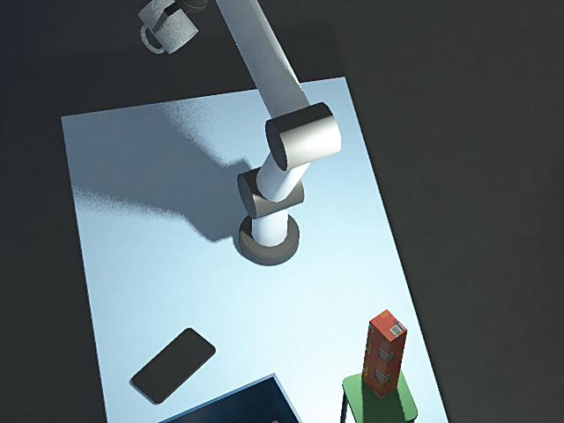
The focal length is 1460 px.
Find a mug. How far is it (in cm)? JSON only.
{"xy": [170, 30], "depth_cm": 305.0}
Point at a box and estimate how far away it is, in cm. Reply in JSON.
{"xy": [383, 353], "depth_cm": 229.8}
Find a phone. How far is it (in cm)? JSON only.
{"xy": [174, 365], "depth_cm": 274.8}
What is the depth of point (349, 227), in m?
2.951
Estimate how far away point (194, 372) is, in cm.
274.6
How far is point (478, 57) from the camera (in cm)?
405.6
